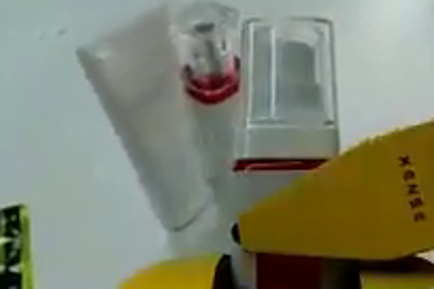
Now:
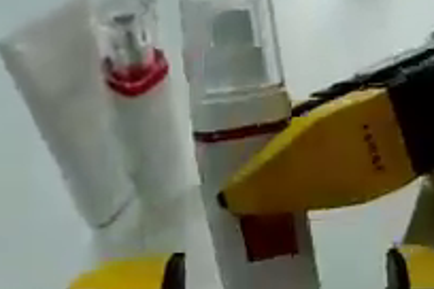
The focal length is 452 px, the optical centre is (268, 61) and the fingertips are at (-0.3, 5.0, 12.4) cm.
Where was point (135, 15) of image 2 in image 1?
[214, 24]
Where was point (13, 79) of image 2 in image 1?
[92, 86]
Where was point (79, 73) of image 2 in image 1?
[158, 80]
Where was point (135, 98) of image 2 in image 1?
[214, 106]
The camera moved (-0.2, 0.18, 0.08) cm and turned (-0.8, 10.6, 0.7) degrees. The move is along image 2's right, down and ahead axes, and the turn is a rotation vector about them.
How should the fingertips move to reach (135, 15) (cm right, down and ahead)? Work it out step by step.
In image 1: (214, 24)
Lens distortion: small
With the camera's turn undone = (214, 24) rotated by (0.8, -10.6, -0.7) degrees = (126, 17)
Disparity in x = 126 - 135 = -9 px, too small to triangulate
Estimated depth: about 25.2 cm
Right of the camera: about -7.7 cm
Down from the camera: about -2.6 cm
From the fingertips = (right, down, depth) - fingertips = (-7.7, -2.6, 25.2) - (-0.3, 5.0, 12.4) = (-7.4, -7.6, 12.8) cm
If I closed now, would that point be between the fingertips? no
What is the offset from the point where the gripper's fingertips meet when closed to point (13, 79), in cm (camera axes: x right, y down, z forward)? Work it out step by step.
In image 1: (92, 86)
Lens distortion: too large to triangulate
Estimated depth: about 19.8 cm
Right of the camera: about -12.6 cm
Down from the camera: about 0.9 cm
From the fingertips = (right, down, depth) - fingertips = (-12.6, 0.9, 19.8) - (-0.3, 5.0, 12.4) = (-12.3, -4.1, 7.4) cm
If I closed now, would that point be between the fingertips? no
